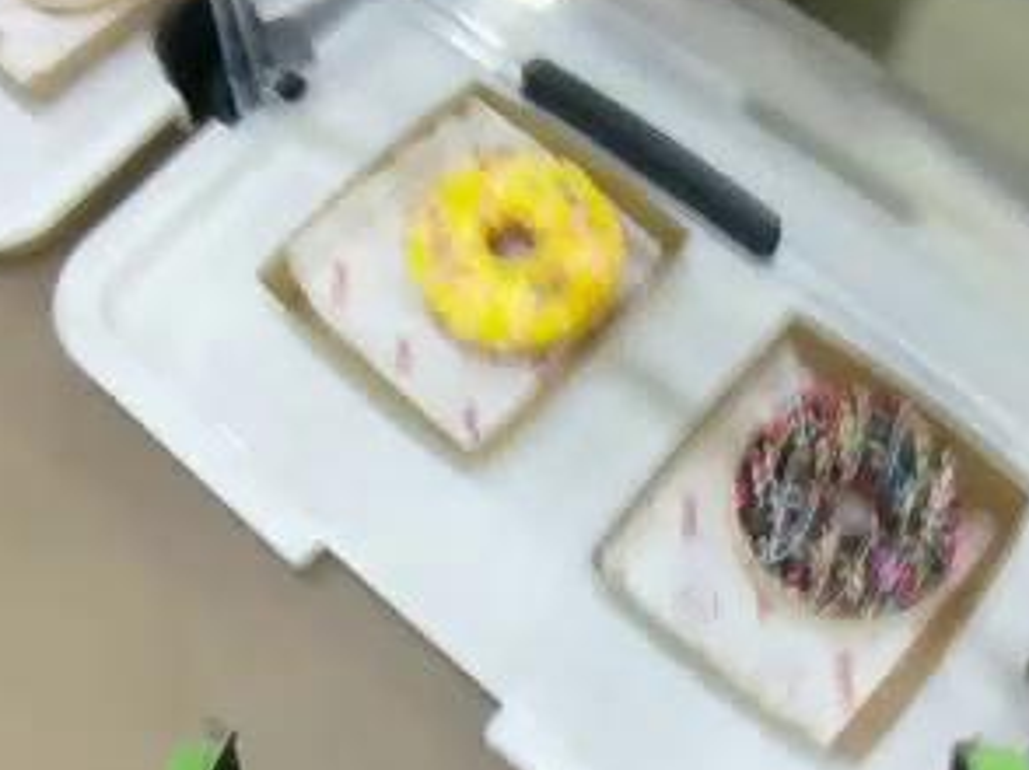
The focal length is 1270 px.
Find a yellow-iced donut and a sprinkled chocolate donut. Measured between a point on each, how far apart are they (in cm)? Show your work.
Yellow-iced donut: pixel (516, 246), depth: about 56.3 cm
Sprinkled chocolate donut: pixel (852, 516), depth: about 49.3 cm
Offset across the image: about 17.7 cm
Depth offset = 56.3 - 49.3 = 7.0 cm
Total distance = sqrt(offset across the image^2 + depth offset^2) = sqrt(17.7^2 + 7.0^2) = 19.0 cm
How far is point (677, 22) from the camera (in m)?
0.402
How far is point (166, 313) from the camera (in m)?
0.563
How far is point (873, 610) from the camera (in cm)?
49.4
